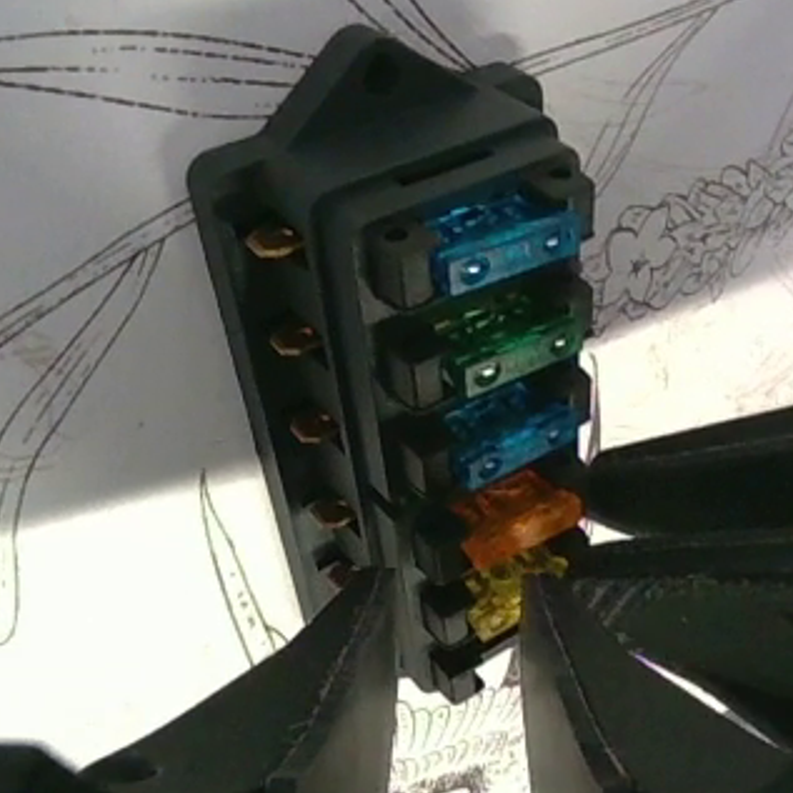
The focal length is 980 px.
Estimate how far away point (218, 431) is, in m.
0.150
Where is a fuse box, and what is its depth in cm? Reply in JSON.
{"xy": [396, 231], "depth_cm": 11.5}
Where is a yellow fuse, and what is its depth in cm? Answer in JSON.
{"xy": [496, 611], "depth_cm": 15.4}
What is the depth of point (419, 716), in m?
0.222
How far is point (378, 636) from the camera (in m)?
0.124
